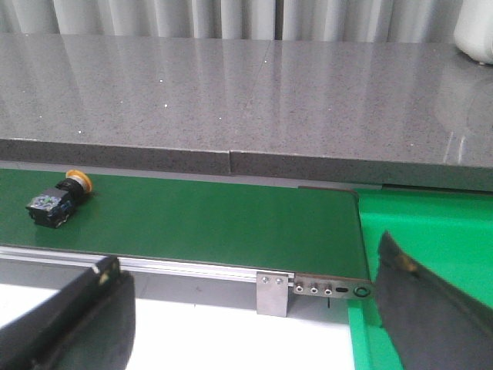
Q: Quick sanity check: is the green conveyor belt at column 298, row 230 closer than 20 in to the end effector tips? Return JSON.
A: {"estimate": true}
